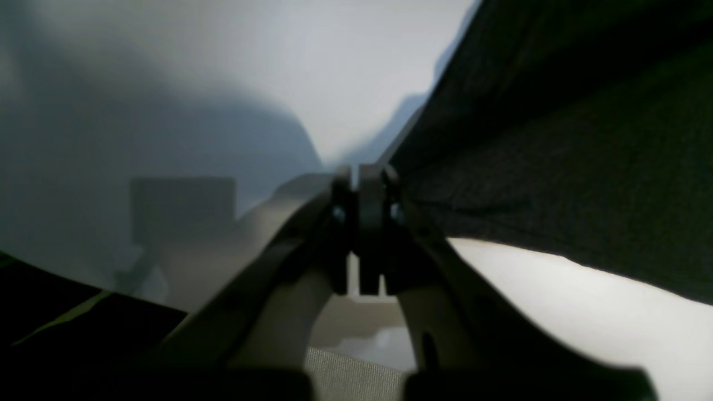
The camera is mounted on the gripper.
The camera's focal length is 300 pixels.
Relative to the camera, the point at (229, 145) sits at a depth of 0.141 m.
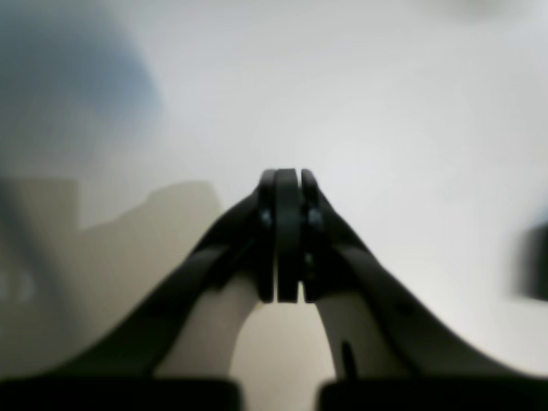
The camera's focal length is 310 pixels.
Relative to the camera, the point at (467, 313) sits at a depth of 0.198 m.
